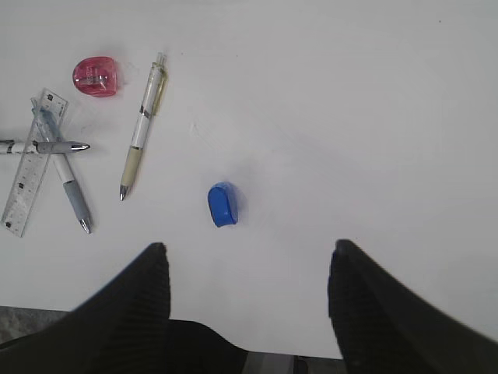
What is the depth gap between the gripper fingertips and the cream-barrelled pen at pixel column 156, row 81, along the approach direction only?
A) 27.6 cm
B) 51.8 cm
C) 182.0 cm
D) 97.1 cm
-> A) 27.6 cm
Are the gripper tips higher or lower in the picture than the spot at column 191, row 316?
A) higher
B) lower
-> A) higher
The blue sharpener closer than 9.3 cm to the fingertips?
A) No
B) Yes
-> A) No
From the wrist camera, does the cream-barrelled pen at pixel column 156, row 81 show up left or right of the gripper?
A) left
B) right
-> A) left
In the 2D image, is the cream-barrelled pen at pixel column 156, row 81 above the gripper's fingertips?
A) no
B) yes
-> B) yes
